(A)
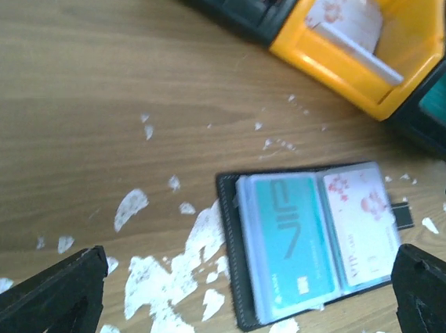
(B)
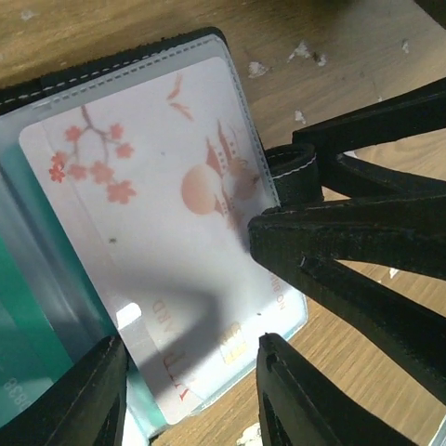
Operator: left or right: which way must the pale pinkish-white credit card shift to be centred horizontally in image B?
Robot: right
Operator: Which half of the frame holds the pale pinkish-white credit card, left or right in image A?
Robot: right
